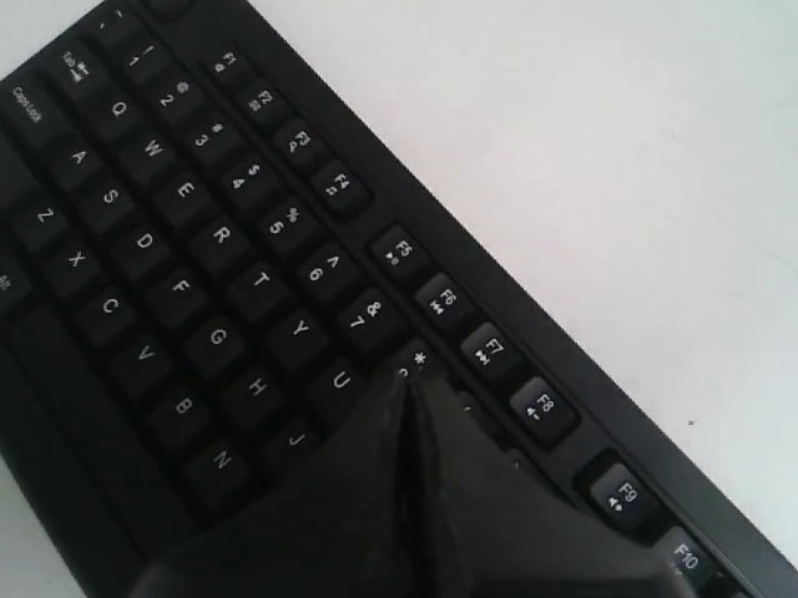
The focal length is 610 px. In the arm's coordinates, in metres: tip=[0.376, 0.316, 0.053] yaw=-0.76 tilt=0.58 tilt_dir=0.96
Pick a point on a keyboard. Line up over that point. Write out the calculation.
Keyboard: at (222, 254)
Where the gripper would land: (416, 436)
Offset right in the picture ~ -0.057 m
Offset up in the picture ~ 0.050 m
Picture right, in the arm's axes = (cos(yaw), sin(yaw)) = (cos(-0.76), sin(-0.76)) = (0.725, -0.689)
Picture up, in the arm's axes = (-sin(yaw), cos(yaw)) = (0.689, 0.725)
Move = offset right * picture right + offset up * picture up = -0.057 * (0.725, -0.689) + 0.050 * (0.689, 0.725) = (-0.007, 0.076) m
Target = tip + move = (0.376, 0.316) + (-0.007, 0.076) = (0.369, 0.392) m
Distance to move = sqrt((-0.007)**2 + 0.076**2) = 0.076 m
Lined up already (within 0.02 m)? 0.076 >= 0.02, so no
